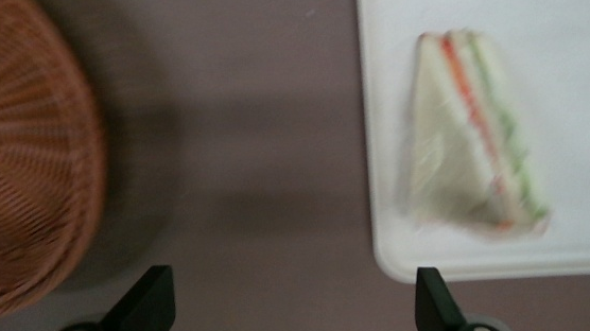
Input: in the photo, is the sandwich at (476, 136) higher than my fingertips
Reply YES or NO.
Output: YES.
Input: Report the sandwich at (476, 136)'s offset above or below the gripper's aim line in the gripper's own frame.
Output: It's 2.9 cm up in the gripper's frame.
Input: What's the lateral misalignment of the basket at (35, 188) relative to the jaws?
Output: About 22.7 cm to the left.
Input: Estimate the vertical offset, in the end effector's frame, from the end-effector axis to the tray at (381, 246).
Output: Move the gripper 6.7 cm down.
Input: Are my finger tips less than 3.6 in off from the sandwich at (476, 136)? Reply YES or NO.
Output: NO
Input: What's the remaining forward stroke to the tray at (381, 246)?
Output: 17.4 cm along the approach axis.
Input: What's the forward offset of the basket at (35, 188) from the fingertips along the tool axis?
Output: Roughly 17.2 cm ahead of the tips.
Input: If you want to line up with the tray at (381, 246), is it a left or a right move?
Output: Right, as far as I can tell.
